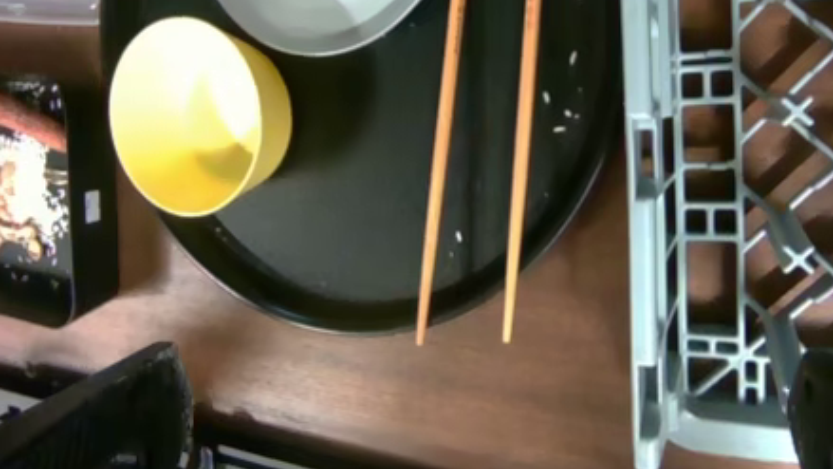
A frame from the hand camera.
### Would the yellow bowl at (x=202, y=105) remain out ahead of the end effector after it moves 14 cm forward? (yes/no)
Yes

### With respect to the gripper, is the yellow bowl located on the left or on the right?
My answer: left.

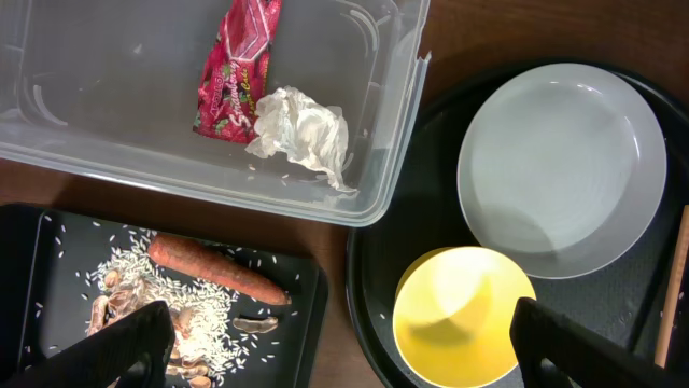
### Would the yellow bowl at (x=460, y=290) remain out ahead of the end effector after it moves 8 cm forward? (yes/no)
Yes

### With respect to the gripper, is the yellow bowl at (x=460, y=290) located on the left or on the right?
My answer: right.

